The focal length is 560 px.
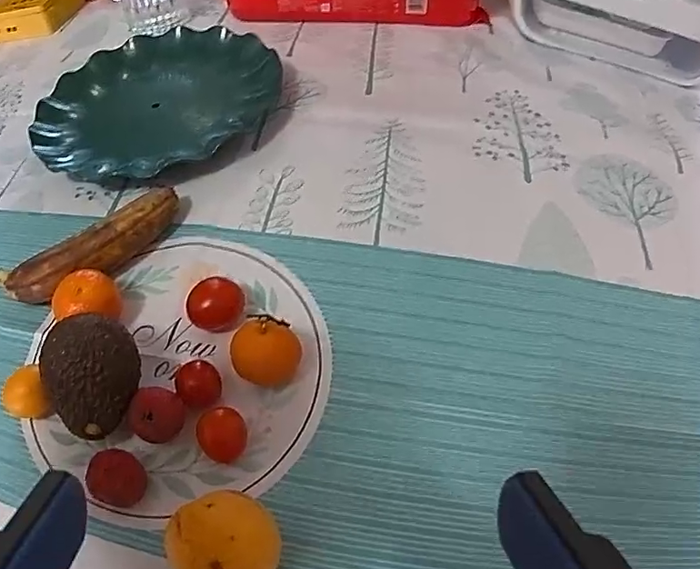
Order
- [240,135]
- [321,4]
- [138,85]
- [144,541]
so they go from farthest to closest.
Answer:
[321,4] > [138,85] > [240,135] > [144,541]

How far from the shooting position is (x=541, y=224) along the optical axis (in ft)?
1.313

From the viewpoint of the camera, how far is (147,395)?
28.7 cm

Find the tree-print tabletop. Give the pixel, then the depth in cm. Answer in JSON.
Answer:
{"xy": [473, 205], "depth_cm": 41.0}

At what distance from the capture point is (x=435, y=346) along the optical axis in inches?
13.34

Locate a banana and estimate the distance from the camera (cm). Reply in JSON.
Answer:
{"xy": [95, 246], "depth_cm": 34.7}

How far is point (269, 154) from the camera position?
44.4cm

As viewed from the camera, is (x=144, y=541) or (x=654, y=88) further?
(x=654, y=88)

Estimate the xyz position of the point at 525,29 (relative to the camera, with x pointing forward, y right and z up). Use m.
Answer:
(0.554, 0.201, 0.285)

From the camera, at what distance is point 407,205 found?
1.344 ft

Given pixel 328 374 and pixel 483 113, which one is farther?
pixel 483 113

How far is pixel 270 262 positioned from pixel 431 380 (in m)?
0.136

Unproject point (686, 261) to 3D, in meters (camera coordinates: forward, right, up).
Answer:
(0.382, 0.268, 0.022)

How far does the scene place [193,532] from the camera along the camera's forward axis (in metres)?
0.222

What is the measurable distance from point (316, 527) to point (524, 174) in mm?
313

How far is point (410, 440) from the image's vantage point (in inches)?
11.93

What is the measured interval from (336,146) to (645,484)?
1.117 feet

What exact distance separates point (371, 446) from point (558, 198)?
9.84 inches

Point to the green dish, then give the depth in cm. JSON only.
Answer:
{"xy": [155, 114], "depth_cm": 47.1}

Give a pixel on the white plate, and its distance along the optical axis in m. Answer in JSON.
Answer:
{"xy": [300, 414], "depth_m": 0.311}

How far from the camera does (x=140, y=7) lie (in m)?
0.553
